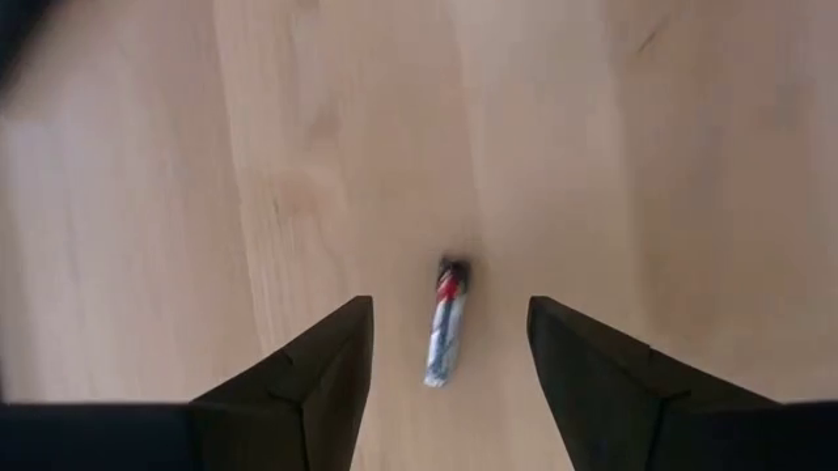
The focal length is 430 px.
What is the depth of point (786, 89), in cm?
11.4
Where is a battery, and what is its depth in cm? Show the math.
Pixel: (455, 268)
Opposite edges: (439, 386), (455, 259)
Size in the image = sqrt((455 - 439)^2 + (386 - 259)^2) = 128 px
True size: about 4.3 cm
Distance = focal length * true size / size in the image = 430 * 4.3 / 128 = 14.4 cm
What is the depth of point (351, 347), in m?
0.078
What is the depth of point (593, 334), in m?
0.080
